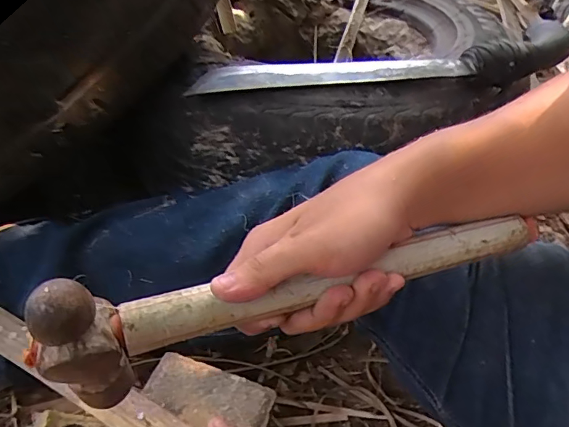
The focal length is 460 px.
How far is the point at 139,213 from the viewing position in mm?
432

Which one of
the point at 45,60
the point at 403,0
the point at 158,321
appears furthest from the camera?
the point at 403,0

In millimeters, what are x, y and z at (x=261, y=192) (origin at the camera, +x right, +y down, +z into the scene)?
(-20, -18, 403)

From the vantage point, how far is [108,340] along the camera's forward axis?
214 mm

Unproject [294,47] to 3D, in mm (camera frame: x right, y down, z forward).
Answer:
(19, -303, 847)

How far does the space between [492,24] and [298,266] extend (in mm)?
581

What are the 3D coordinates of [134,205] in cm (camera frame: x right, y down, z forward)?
(-14.0, -0.7, 43.5)

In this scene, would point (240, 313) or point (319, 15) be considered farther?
point (319, 15)

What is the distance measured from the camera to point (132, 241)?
40.1cm

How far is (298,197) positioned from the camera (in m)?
0.386

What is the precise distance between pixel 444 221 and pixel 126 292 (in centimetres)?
26.7

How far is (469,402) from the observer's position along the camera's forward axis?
1.024 ft

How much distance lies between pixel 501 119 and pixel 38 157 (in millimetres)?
375

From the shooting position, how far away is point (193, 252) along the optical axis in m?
0.388

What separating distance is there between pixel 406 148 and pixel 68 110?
290 mm

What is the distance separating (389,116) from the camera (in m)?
0.452

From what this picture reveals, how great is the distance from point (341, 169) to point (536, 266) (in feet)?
0.545

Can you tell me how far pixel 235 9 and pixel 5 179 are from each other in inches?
19.81

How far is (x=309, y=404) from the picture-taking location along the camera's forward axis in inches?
16.69

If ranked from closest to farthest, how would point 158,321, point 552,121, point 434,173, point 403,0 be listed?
point 158,321 < point 434,173 < point 552,121 < point 403,0

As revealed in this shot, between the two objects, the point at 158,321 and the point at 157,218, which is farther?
the point at 157,218

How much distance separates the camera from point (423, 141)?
0.276m
